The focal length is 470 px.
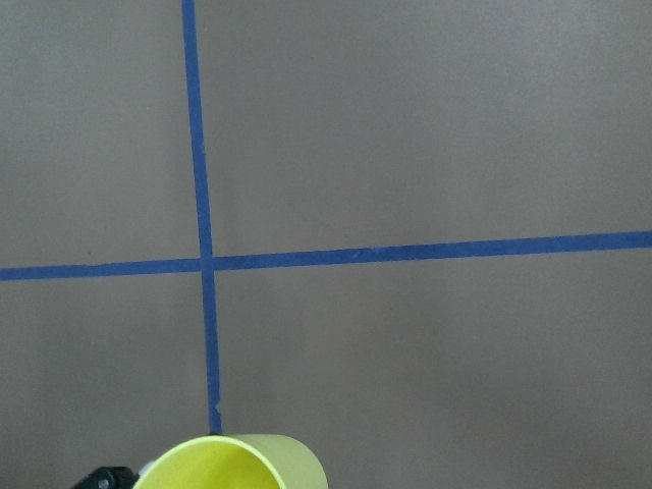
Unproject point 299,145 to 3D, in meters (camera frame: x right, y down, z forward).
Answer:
(-0.019, -0.068, 0.327)

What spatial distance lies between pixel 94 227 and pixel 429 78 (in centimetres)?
27.1

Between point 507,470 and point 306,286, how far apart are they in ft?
0.57

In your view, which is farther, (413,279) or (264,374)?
(264,374)

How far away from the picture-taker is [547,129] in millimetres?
290

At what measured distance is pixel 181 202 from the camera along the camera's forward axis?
0.35 m

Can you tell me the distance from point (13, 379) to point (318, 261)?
0.900ft

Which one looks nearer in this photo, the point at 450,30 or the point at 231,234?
the point at 450,30

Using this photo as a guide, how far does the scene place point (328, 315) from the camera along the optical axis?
32.2 cm

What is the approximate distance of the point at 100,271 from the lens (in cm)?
36.2

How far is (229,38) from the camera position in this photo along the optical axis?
1.112 feet

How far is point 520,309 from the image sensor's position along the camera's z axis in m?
0.29

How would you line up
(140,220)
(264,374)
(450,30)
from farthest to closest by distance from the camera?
1. (140,220)
2. (264,374)
3. (450,30)

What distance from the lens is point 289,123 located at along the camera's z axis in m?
0.33

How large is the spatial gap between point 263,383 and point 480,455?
151 mm

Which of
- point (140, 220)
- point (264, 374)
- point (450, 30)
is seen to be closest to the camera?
point (450, 30)

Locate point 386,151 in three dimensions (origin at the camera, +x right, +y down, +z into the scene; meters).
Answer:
(0.040, -0.061, 0.313)

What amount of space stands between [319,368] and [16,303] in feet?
0.84

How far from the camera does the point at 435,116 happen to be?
306 mm

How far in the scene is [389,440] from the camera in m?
0.31

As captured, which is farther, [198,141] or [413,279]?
[198,141]

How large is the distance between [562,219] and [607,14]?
0.13m

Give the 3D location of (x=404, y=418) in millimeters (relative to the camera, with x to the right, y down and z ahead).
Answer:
(52, 116, 310)
